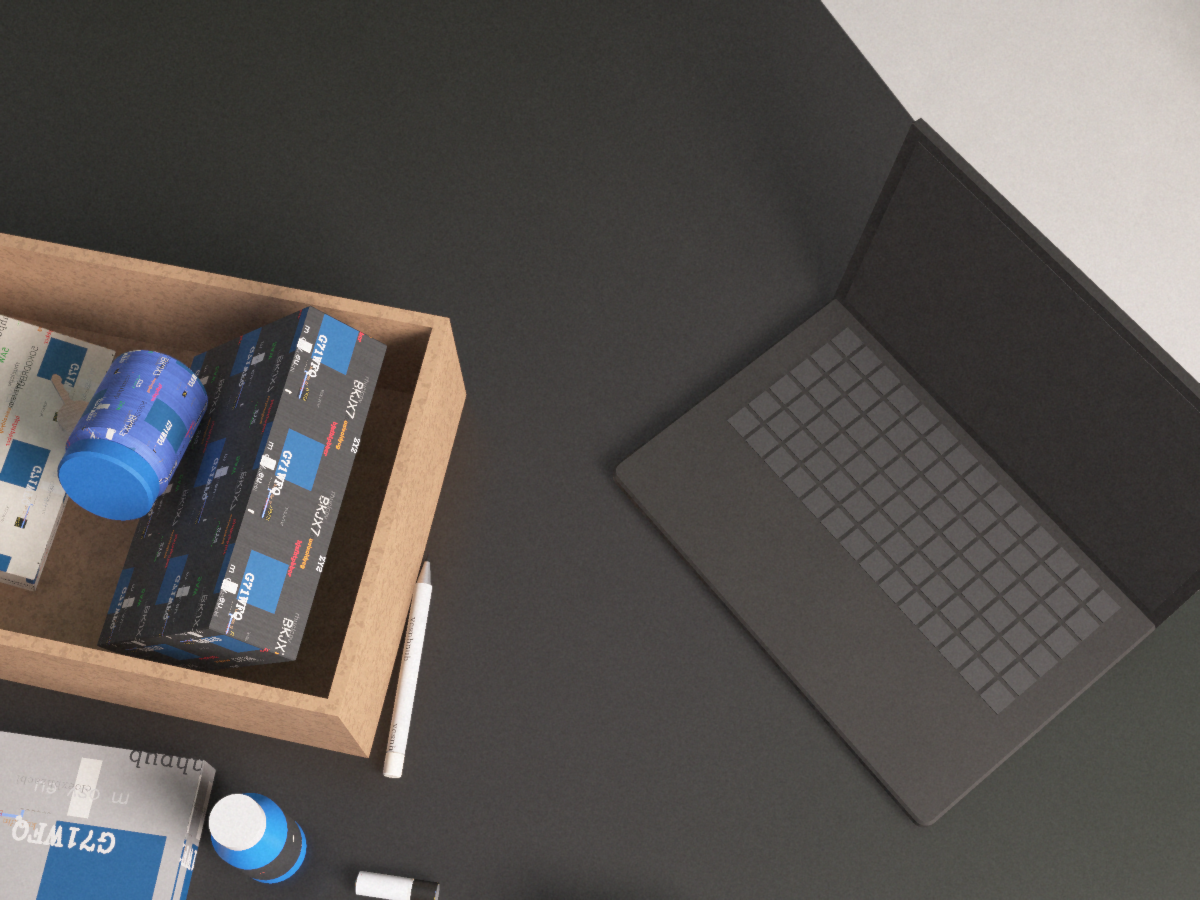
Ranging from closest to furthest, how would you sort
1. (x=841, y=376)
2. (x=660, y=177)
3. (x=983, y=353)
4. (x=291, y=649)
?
(x=291, y=649) < (x=983, y=353) < (x=841, y=376) < (x=660, y=177)

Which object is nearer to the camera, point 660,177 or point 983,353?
point 983,353

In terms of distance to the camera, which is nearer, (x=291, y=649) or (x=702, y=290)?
(x=291, y=649)

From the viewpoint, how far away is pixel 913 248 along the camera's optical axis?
1070 millimetres

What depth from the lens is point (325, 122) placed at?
124.6 cm

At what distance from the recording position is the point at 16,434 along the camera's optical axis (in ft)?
3.605

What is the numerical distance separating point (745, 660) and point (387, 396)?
12.10 inches

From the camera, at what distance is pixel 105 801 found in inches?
40.52

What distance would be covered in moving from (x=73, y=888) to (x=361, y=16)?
672 millimetres

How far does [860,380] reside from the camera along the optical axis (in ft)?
3.763

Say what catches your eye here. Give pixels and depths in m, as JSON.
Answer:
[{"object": "box", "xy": [249, 500], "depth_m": 0.965}, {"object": "marker", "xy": [408, 674], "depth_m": 1.075}]

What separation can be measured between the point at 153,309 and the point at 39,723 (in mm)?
282

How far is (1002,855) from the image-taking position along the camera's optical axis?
1.038 m

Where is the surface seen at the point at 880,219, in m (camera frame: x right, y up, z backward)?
(0.182, 0.150, -1.082)

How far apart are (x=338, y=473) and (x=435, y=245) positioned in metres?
0.260

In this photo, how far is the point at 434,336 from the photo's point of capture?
3.428 ft

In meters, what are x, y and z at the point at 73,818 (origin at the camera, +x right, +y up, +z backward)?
(-0.324, -0.227, -1.026)

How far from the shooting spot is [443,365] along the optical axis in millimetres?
1061
